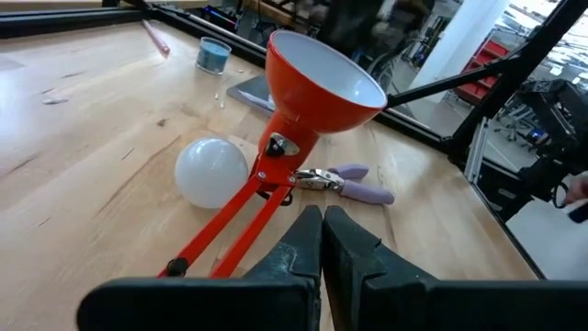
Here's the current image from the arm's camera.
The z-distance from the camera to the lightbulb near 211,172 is 220mm.
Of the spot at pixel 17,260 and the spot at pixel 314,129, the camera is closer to the spot at pixel 17,260.
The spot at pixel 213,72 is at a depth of 483mm.
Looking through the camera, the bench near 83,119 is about 276mm away.
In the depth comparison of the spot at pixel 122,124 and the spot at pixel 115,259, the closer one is the spot at pixel 115,259.
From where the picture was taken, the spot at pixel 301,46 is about 301mm away.
